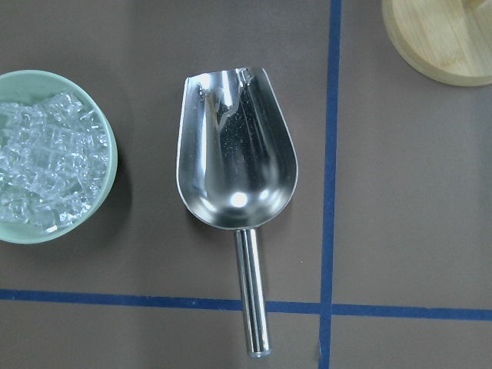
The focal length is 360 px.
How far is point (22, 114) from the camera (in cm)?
29.7
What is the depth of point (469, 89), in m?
0.317
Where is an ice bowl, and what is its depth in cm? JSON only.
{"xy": [114, 153], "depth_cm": 28.0}
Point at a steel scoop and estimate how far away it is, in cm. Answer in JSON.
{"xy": [237, 161], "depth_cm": 29.6}
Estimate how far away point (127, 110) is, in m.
0.328
